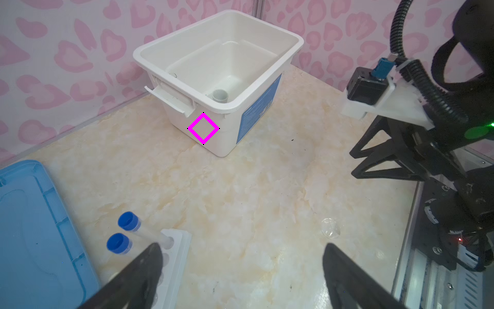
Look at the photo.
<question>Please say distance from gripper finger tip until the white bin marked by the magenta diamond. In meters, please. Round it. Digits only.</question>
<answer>0.29</answer>
